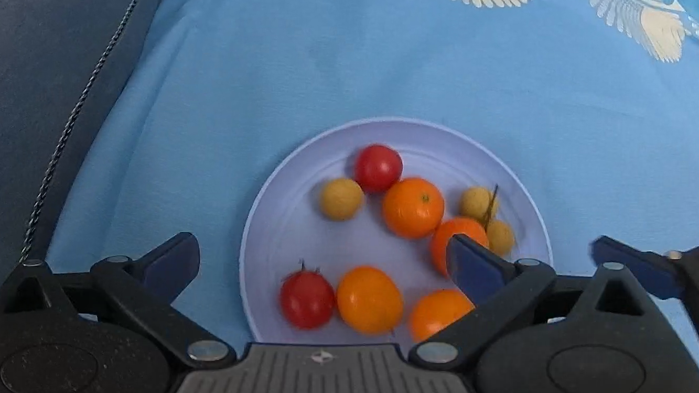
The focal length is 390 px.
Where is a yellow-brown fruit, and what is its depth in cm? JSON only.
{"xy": [340, 199], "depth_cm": 23.2}
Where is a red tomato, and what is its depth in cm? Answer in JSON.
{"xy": [377, 167], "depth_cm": 24.0}
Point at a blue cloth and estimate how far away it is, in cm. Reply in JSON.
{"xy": [336, 44], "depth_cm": 31.8}
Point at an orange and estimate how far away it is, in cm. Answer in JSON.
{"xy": [412, 207], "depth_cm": 22.3}
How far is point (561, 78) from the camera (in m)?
0.331
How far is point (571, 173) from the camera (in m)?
0.279
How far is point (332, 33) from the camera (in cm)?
32.3
